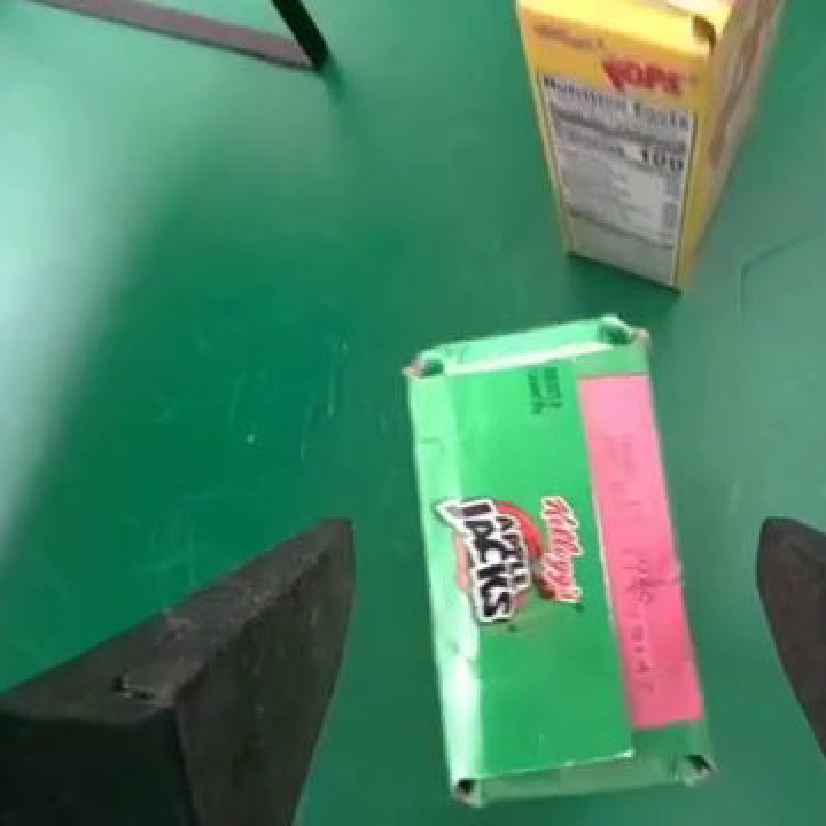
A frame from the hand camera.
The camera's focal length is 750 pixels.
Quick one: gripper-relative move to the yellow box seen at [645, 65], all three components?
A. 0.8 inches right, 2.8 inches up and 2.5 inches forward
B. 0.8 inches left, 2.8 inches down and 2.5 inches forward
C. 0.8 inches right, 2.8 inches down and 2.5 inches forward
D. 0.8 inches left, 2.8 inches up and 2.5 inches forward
A. 0.8 inches right, 2.8 inches up and 2.5 inches forward
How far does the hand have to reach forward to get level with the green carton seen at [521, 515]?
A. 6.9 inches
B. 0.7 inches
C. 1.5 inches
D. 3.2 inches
B. 0.7 inches
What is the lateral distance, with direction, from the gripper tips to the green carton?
0.2 inches left
